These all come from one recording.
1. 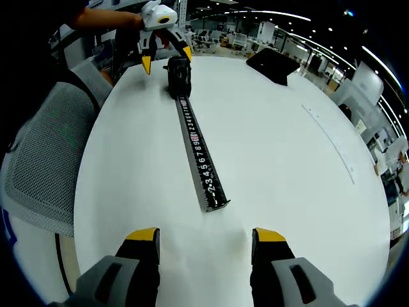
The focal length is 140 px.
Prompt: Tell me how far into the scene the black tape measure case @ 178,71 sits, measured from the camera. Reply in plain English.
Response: The depth is 21.9 centimeters.

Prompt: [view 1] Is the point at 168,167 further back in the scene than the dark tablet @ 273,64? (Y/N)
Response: N

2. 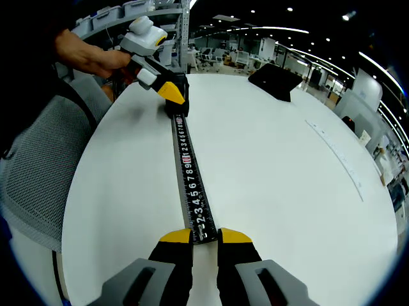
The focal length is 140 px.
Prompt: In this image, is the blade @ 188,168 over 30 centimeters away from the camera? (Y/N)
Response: N

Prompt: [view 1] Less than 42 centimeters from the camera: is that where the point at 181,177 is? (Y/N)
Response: Y

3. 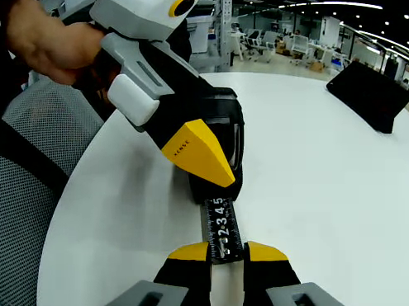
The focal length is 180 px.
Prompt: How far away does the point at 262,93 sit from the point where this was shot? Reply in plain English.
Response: The camera is 33.3 centimeters from the point at 262,93.

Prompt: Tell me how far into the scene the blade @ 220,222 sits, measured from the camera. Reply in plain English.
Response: 12.7 centimeters.

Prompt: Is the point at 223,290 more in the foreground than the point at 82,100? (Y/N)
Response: Y

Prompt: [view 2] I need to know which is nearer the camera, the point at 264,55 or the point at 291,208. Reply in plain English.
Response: The point at 291,208.

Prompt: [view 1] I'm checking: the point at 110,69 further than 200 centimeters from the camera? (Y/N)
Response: N

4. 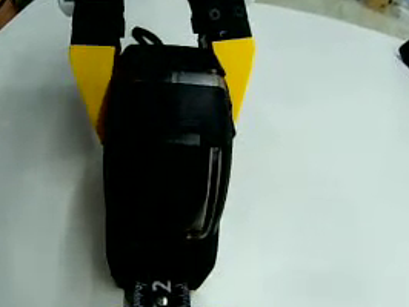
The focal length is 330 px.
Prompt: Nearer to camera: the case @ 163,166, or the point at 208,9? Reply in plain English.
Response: That would be the case @ 163,166.

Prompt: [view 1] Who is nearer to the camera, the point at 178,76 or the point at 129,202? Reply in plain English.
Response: Going with the point at 129,202.

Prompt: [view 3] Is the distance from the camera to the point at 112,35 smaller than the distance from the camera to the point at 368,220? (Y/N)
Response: Y

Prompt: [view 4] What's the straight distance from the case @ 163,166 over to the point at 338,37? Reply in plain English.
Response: Close to 41.0 centimeters.

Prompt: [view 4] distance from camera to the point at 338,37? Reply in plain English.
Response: Its depth is about 41.5 centimeters.

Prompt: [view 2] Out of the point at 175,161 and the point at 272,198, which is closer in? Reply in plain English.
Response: That would be the point at 272,198.

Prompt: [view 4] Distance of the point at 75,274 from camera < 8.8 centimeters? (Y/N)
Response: N

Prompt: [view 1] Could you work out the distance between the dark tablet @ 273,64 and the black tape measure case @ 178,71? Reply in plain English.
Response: Around 43.7 centimeters, point to point.

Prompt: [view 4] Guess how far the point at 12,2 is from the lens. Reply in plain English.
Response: Maybe 86.0 centimeters.

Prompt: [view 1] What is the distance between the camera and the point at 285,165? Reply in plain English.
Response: 19.1 centimeters, roughly.

